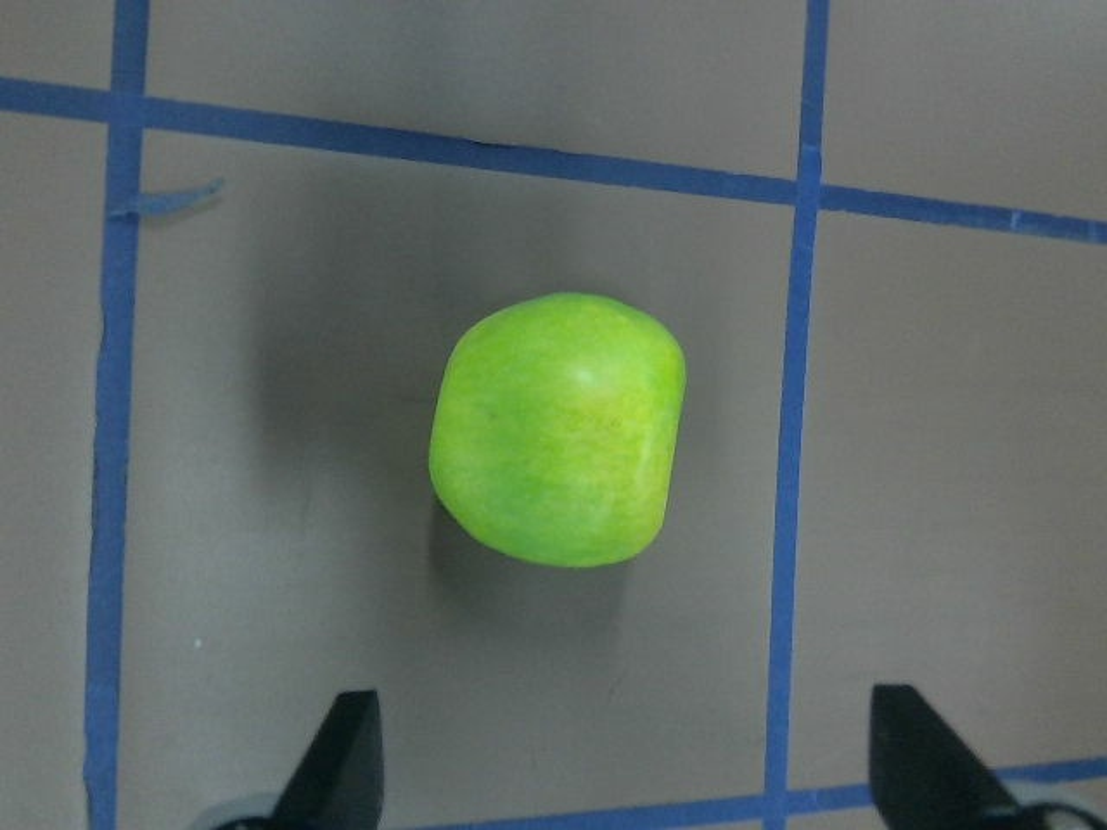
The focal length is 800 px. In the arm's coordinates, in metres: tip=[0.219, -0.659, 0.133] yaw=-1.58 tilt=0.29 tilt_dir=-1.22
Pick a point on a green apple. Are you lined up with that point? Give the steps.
Green apple: at (563, 388)
Going straight down, the gripper lands at: (499, 578)
Error right in the image ≈ 0.004 m
Error up in the image ≈ 0.065 m
Image right, in the arm's axes = (cos(yaw), sin(yaw)) = (cos(-1.58), sin(-1.58)) = (-0.009, -1.000)
Image up, in the arm's axes = (-sin(yaw), cos(yaw)) = (1.000, -0.009)
Move = error right · image right + error up · image up = 0.004 · (-0.009, -1.000) + 0.065 · (1.000, -0.009) = (0.065, -0.005) m
Goal = tip + move = (0.219, -0.659) + (0.065, -0.005) = (0.284, -0.664) m
Distance to move = √(0.065² + (-0.005)²) = 0.065 m
Lined up (within 0.02 m)? 0.065 ≥ 0.02, so no
